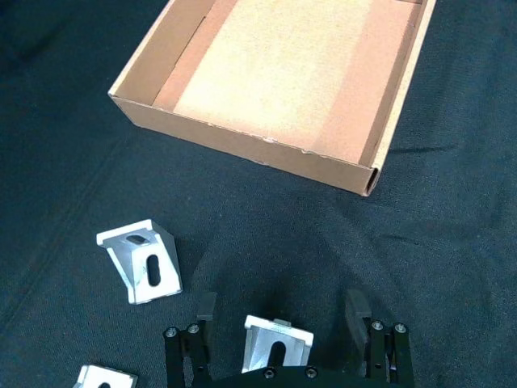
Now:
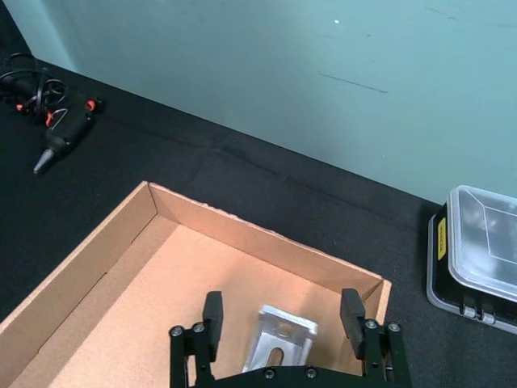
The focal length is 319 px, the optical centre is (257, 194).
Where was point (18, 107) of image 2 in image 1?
out of view
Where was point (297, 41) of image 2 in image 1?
out of view
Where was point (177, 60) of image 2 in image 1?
out of view
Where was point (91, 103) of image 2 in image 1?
out of view
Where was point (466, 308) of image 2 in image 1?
out of view
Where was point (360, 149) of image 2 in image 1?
out of view
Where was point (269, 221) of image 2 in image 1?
out of view
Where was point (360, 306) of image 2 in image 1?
on the gripper
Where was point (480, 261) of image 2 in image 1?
out of view
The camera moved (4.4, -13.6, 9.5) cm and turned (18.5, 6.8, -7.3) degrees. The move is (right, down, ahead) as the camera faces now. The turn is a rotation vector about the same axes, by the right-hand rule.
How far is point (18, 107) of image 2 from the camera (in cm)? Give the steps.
In image 1: out of view, so can't triangulate
Estimated depth ~ 33.0 cm
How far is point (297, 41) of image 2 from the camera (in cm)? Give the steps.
In image 1: out of view, so can't triangulate
Estimated depth ~ 53.6 cm
